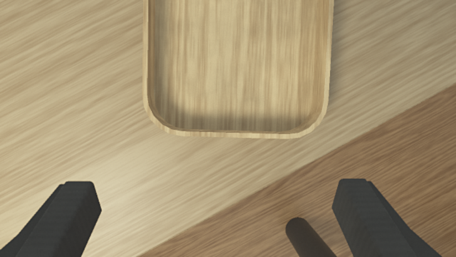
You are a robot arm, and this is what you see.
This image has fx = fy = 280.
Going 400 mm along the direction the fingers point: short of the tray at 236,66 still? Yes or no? no
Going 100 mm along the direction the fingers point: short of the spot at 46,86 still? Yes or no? yes
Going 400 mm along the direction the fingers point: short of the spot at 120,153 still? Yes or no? no
